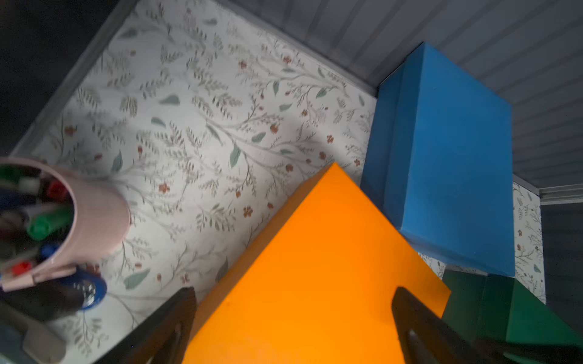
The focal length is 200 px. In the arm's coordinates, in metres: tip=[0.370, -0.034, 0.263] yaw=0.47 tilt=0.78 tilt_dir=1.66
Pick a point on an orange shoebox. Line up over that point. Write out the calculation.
Orange shoebox: at (298, 305)
Going straight down, the gripper lands at: (237, 254)
Gap right in the image ≈ 0.057 m
Gap up in the image ≈ -0.044 m
Image right, in the arm's axes = (cos(yaw), sin(yaw)) = (cos(0.47), sin(0.47)) = (0.892, 0.453)
Image up, in the arm's axes = (-sin(yaw), cos(yaw)) = (-0.453, 0.892)
Move = gap right · image right + gap up · image up = 0.057 · (0.892, 0.453) + (-0.044) · (-0.453, 0.892) = (0.071, -0.013) m
New position = tip + move = (0.370, -0.034) + (0.071, -0.013) = (0.441, -0.047) m
Length of the move = √(0.071² + (-0.013)²) = 0.072 m
Already lined up (within 0.02 m)? 0.072 ≥ 0.02, so no
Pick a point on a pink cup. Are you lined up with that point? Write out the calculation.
Pink cup: at (100, 226)
Going straight down, the gripper lands at: (237, 254)
Gap right in the image ≈ -0.150 m
Gap up in the image ≈ 0.036 m
Image right, in the arm's axes = (cos(yaw), sin(yaw)) = (cos(0.47), sin(0.47)) = (0.892, 0.453)
Image up, in the arm's axes = (-sin(yaw), cos(yaw)) = (-0.453, 0.892)
Move = gap right · image right + gap up · image up = -0.150 · (0.892, 0.453) + 0.036 · (-0.453, 0.892) = (-0.150, -0.036) m
New position = tip + move = (0.370, -0.034) + (-0.150, -0.036) = (0.220, -0.070) m
Length of the move = √((-0.150)² + (-0.036)²) = 0.154 m
Lined up (within 0.02 m)? 0.154 ≥ 0.02, so no
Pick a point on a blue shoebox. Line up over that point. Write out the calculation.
Blue shoebox: at (438, 172)
Going straight down, the gripper lands at: (237, 254)
Gap right in the image ≈ 0.293 m
Gap up in the image ≈ 0.118 m
Image right, in the arm's axes = (cos(yaw), sin(yaw)) = (cos(0.47), sin(0.47)) = (0.892, 0.453)
Image up, in the arm's axes = (-sin(yaw), cos(yaw)) = (-0.453, 0.892)
Move = gap right · image right + gap up · image up = 0.293 · (0.892, 0.453) + 0.118 · (-0.453, 0.892) = (0.208, 0.238) m
New position = tip + move = (0.370, -0.034) + (0.208, 0.238) = (0.578, 0.204) m
Length of the move = √(0.208² + 0.238²) = 0.316 m
Already lined up (within 0.02 m)? 0.316 ≥ 0.02, so no
